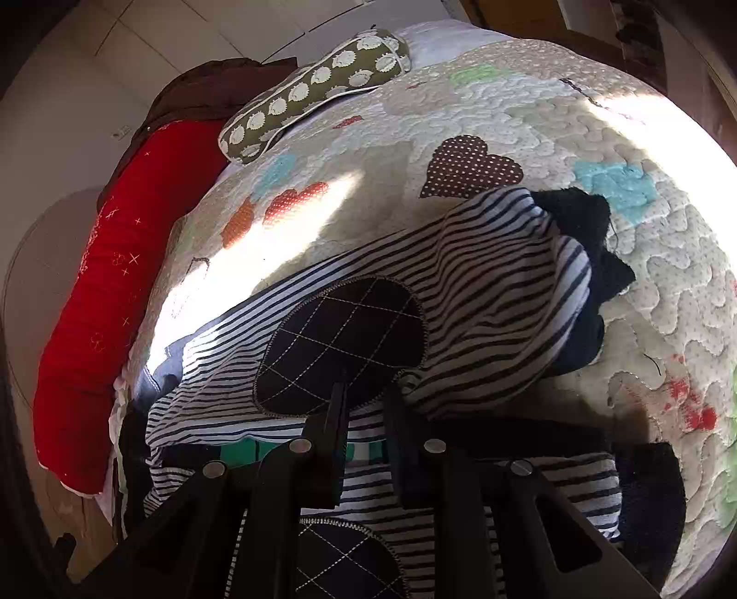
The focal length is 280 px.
what is distance of the spot at pixel <383, 531> to the camera
(in cm)
10.0
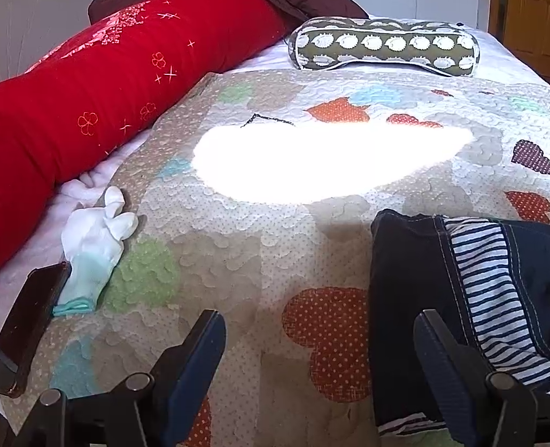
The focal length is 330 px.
what is distance of the spot at pixel <56, 156> to the camera
(in cm)
37.5
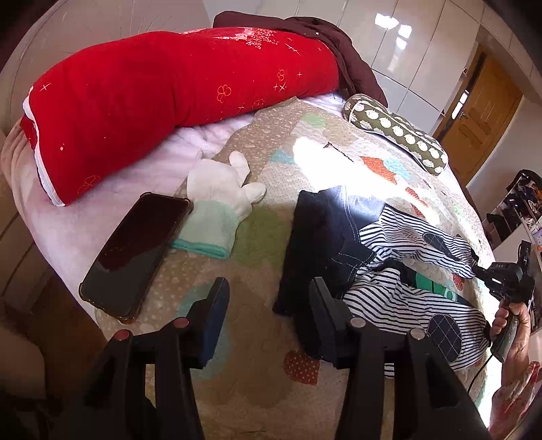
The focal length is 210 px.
what is distance of the spot at pixel <419, 272> to the camera
(in cm)
25.8
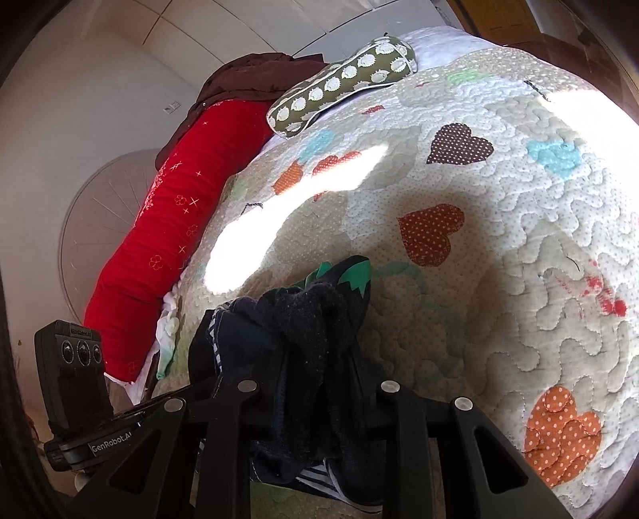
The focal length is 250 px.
what is distance of the spot at pixel <109, 284> to the camera
(in cm)
43.6
